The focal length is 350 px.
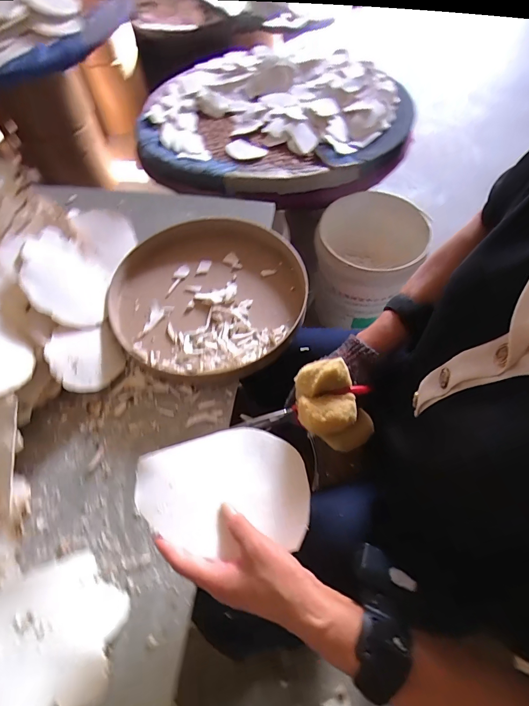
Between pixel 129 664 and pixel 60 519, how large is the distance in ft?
0.58

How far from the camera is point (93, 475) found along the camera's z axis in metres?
0.46

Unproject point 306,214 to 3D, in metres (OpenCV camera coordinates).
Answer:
(0.107, -0.354, 0.912)

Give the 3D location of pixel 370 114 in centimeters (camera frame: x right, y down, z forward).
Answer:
(28.2, -63.7, 94.8)

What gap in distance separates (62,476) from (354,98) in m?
1.12

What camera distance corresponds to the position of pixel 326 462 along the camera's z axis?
22.34 inches

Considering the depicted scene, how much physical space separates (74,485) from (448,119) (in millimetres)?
1904

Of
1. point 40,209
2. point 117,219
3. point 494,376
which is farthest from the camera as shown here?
point 117,219

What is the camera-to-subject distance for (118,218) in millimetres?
638

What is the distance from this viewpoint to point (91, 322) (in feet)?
1.72

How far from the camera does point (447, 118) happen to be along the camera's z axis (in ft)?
5.02

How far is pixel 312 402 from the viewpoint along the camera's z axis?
1.204 feet

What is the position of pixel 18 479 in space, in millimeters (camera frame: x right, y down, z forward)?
(-314, 161, 453)

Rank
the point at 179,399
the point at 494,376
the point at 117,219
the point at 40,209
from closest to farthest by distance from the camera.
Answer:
the point at 494,376
the point at 179,399
the point at 40,209
the point at 117,219

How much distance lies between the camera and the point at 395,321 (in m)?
0.40

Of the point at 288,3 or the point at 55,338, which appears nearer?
the point at 55,338

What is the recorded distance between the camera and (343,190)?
90.6 cm

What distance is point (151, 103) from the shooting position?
0.94 metres

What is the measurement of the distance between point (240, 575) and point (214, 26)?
135.1 centimetres

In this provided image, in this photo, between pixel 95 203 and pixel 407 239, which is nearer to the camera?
pixel 95 203

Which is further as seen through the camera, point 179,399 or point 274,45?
point 274,45

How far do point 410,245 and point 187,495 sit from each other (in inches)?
39.93

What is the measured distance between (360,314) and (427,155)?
3.274 feet
